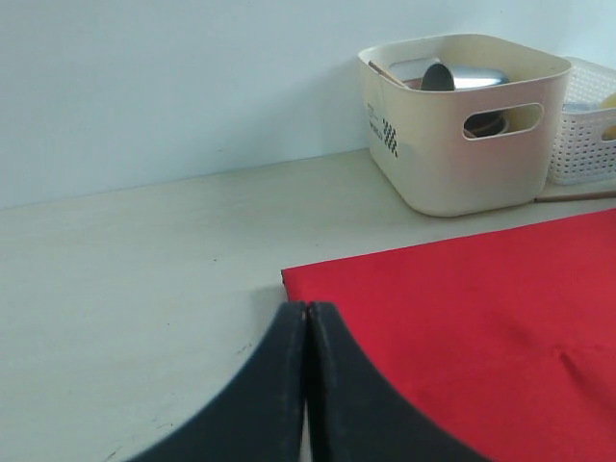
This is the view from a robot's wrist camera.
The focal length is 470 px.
Please verify whether the lens is less than 4 centimeters from point (317, 409).
No
How far does the camera sit from point (168, 122) (cm)?
63.8 centimeters
Guess how far point (567, 271) is from the lens. Measure in cm.
41.0 centimeters
How far is point (483, 284) away from point (317, 409) (cm)?
34.8 centimeters
In three-dimensional space, how far apart are point (426, 319) and point (382, 308) (cm)?
3.6 centimeters
Point (426, 319) is it farther from camera than point (155, 202)?
No
What is the distance between the camera and point (483, 284) (cm)?
40.4 centimeters
